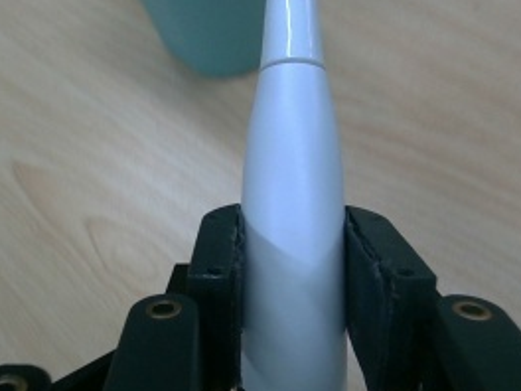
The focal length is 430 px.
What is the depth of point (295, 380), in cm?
8.7
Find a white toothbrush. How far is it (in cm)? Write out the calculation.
Location: (291, 273)
Opposite edges: (243, 213), (342, 213)
Apparent span = 342 − 243 = 99 px
Actual span ≈ 2.2 cm
Distance = focal length × actual span ÷ apparent span = 430 × 2.2 ÷ 99 = 9.6 cm
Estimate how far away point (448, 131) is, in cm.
20.0
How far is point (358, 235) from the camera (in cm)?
9.1
